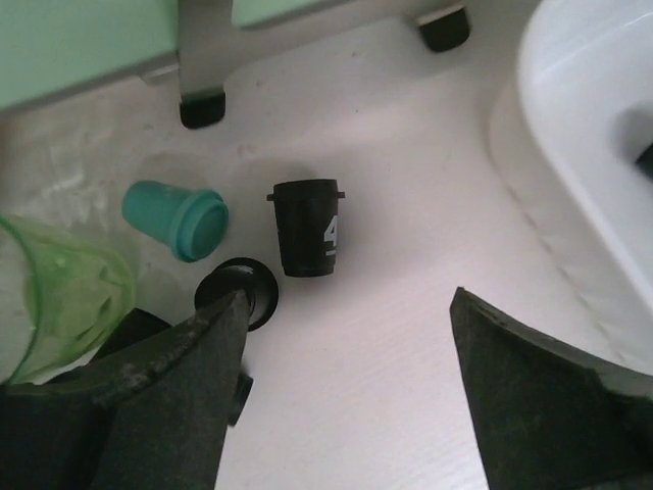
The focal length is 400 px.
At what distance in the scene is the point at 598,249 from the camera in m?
0.146

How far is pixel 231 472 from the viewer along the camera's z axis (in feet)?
0.648

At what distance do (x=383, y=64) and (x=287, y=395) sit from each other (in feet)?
0.573

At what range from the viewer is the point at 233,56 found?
174 millimetres

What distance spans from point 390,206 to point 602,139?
0.109 m

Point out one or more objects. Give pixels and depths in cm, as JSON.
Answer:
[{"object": "basket", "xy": [592, 153], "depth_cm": 19.5}, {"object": "teal capsule", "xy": [179, 216], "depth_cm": 17.3}, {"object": "black capsule", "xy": [307, 228], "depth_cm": 17.6}, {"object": "green cup", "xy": [61, 296], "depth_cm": 14.4}]

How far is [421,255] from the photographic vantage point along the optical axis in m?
0.199

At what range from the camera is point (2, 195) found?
0.672 feet

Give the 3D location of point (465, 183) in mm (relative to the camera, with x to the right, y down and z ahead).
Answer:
(69, -32, 200)

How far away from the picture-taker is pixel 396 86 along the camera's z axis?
8.03 inches

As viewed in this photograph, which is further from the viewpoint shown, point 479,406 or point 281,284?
point 281,284

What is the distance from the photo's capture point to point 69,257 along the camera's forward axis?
16.0cm

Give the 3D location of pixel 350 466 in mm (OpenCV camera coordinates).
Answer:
(11, 108, 196)

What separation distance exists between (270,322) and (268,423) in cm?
5.0

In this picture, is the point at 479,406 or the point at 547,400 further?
the point at 479,406

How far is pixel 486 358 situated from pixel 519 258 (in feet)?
0.343

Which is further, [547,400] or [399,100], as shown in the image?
[399,100]

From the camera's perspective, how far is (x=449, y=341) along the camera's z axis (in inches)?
7.75
